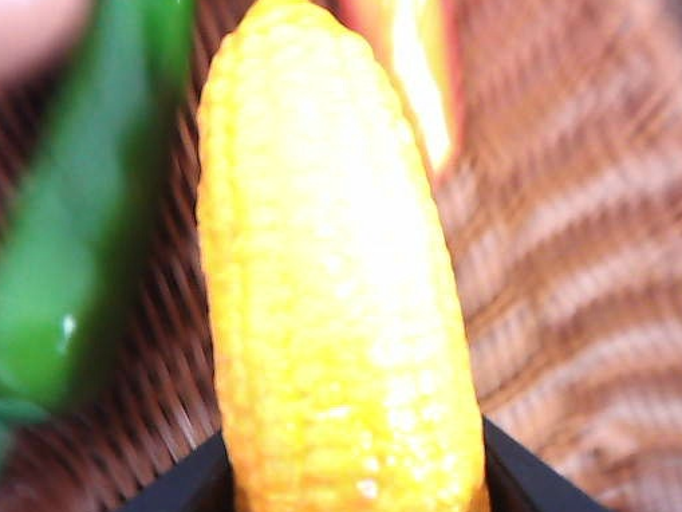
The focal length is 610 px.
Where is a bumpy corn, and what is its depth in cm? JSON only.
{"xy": [339, 339], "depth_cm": 8.4}
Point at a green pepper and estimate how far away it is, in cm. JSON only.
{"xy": [63, 271], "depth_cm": 13.5}
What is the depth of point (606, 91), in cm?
14.5
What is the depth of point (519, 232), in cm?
17.3
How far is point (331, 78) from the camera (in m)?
0.101
